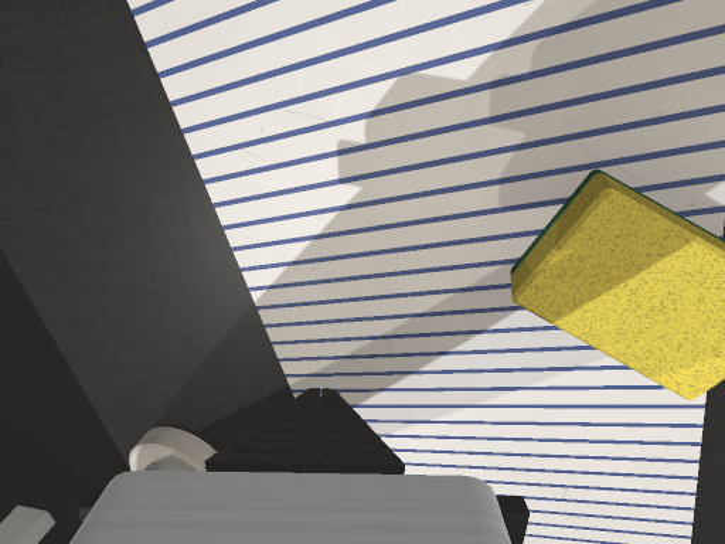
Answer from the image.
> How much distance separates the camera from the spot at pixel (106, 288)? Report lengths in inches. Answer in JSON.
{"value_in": 12.6}
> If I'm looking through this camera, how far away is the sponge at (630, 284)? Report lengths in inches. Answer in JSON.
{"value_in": 7.3}
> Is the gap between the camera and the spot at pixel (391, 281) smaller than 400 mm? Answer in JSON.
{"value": true}
